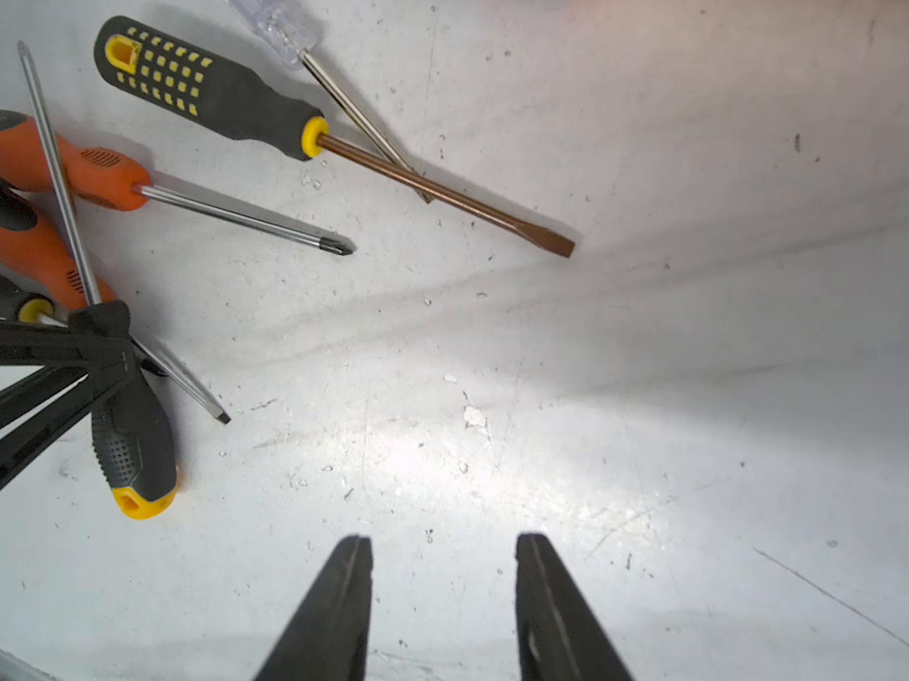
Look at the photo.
Operator: Do we move right or left to line up with the black screwdriver at pixel column 129, row 433?
Robot: left
Operator: Please estimate how far the black screwdriver at pixel column 129, row 433 lies ahead of the gripper tips along its pointing axis.
Robot: 85 mm
